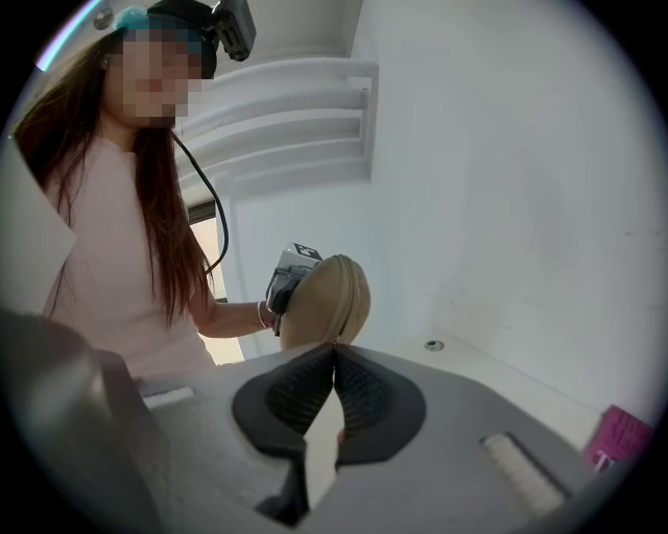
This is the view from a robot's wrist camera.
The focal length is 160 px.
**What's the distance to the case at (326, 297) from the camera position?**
Depth: 11.9 cm.

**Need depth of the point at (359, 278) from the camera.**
About 12.3 cm.

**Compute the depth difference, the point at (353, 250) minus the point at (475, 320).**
62.9 cm farther.

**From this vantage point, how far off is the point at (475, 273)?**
The point at (475, 273) sits about 36.9 cm away.

